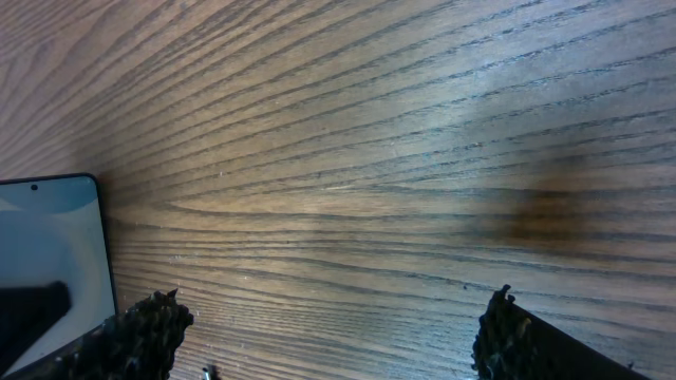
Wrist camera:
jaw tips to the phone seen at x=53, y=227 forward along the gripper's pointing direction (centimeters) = 10.0
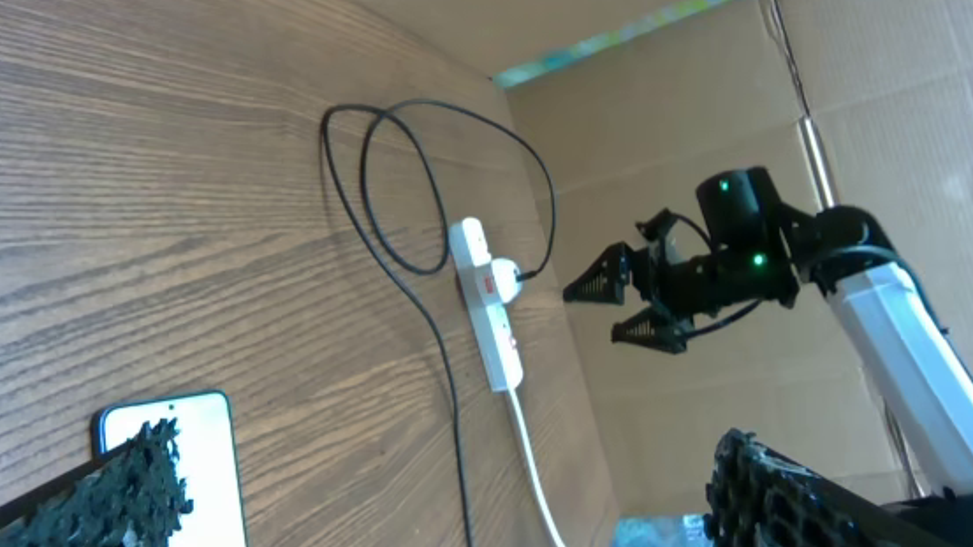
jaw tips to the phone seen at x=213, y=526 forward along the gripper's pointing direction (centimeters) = 13.9
